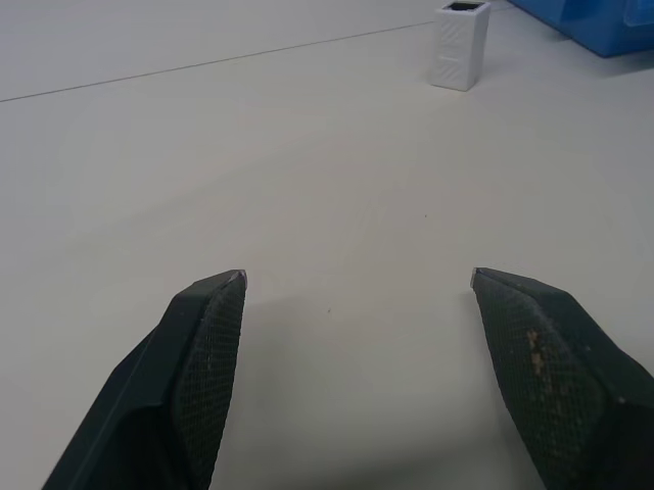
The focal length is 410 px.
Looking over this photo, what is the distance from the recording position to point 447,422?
0.090 metres

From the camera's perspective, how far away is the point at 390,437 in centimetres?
9.0

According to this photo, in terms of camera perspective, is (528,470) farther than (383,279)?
No

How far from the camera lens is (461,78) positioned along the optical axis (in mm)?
198

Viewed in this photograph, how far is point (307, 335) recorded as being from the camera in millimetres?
109

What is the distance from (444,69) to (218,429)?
0.192 m

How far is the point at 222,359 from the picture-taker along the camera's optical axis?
3.15 inches

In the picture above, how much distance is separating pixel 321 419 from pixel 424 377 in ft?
0.088

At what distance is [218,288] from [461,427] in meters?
0.061

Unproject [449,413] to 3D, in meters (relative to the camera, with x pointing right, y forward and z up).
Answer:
(0.028, 0.091, -0.038)

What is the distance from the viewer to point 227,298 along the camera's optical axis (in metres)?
0.086

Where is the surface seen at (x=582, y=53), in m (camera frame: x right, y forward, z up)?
(0.142, 0.220, 0.107)

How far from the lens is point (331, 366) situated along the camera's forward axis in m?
0.102

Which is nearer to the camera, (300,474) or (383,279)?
(300,474)

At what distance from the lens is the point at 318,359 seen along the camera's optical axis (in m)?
0.104

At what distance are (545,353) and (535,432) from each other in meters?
0.015

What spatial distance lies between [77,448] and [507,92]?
0.217 metres

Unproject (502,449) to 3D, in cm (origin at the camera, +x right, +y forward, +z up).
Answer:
(3.6, 8.3, -4.2)

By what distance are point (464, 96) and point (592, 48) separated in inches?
3.07

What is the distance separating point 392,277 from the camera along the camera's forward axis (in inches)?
4.76

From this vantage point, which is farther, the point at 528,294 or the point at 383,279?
the point at 383,279
